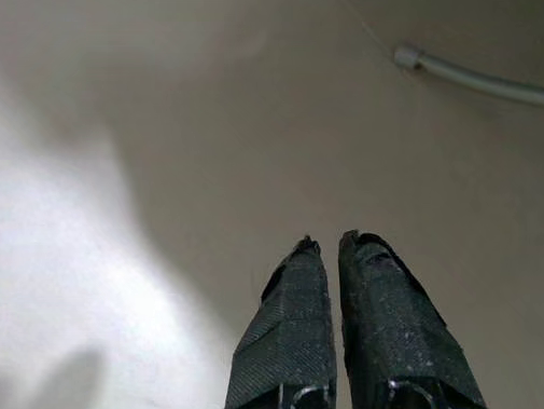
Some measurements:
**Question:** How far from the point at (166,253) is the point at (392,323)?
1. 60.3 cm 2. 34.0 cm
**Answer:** 2

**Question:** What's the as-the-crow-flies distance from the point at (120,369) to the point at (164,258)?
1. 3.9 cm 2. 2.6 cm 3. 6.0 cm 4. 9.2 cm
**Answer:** 4

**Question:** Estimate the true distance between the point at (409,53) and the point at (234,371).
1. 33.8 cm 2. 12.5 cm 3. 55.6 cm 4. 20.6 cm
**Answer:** 3

